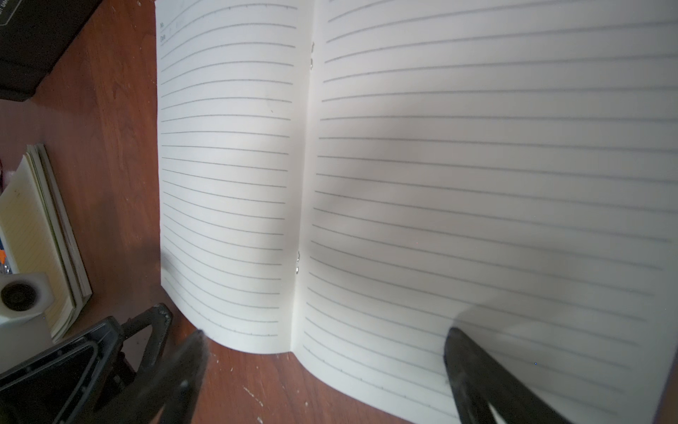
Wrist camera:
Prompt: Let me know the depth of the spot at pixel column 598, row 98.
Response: 7.6 centimetres

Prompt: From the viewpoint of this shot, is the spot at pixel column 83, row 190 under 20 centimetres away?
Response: No

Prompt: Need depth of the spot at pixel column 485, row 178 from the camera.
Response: 9.1 centimetres

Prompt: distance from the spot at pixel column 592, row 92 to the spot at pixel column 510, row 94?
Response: 2.2 centimetres

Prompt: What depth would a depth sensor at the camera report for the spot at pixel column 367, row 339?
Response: 11.8 centimetres

